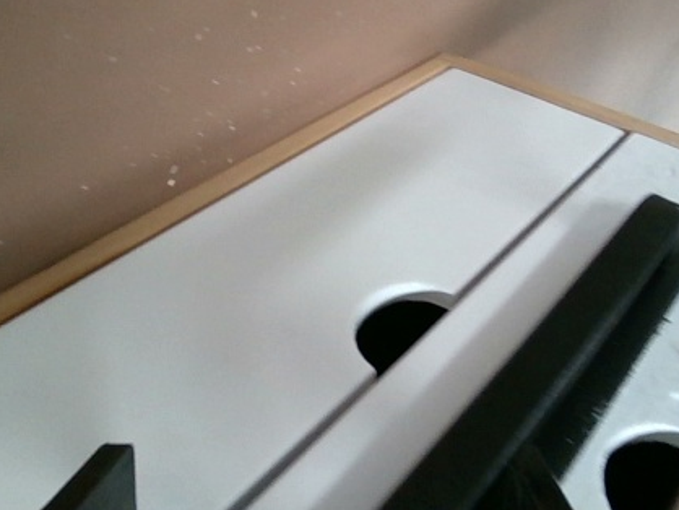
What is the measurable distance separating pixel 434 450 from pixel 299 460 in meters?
0.038

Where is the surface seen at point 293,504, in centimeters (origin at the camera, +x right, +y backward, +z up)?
(-1.2, -16.4, -6.3)

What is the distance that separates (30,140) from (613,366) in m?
0.189

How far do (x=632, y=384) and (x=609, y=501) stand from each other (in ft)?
0.120

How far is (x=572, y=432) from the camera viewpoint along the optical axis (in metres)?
0.171

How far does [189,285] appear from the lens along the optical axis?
0.733 feet

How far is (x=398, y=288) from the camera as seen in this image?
22.1 centimetres

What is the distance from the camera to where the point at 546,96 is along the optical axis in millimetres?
320

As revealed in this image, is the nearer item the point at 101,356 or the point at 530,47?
the point at 101,356

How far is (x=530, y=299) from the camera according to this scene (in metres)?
0.212

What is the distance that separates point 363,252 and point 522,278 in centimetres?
5.8

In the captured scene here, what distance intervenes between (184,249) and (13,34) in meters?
0.092

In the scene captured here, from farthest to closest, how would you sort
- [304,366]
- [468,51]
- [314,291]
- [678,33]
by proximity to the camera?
[678,33] → [468,51] → [314,291] → [304,366]

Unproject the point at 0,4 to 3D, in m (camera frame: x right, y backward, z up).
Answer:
(-0.091, -0.168, 0.068)

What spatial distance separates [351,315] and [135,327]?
71 millimetres

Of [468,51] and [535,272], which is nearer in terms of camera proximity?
[535,272]

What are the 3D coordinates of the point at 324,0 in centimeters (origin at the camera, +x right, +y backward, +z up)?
(-0.6, -26.1, 10.8)

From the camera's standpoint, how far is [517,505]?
0.137 m

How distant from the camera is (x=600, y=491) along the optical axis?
0.535 feet

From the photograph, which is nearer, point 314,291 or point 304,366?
point 304,366

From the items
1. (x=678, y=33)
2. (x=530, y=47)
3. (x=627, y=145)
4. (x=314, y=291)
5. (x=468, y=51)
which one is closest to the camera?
(x=314, y=291)

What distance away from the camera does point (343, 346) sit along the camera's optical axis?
0.202 meters

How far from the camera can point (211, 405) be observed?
187mm
